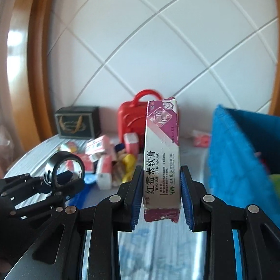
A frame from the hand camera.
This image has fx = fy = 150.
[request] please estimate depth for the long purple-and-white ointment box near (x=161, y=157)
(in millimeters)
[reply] 113 millimeters
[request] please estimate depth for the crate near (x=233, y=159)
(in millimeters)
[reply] 283 millimeters
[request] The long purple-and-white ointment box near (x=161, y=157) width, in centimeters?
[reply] 2.7 centimeters
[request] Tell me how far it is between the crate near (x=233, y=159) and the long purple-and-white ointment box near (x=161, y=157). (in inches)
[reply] 9.0 inches
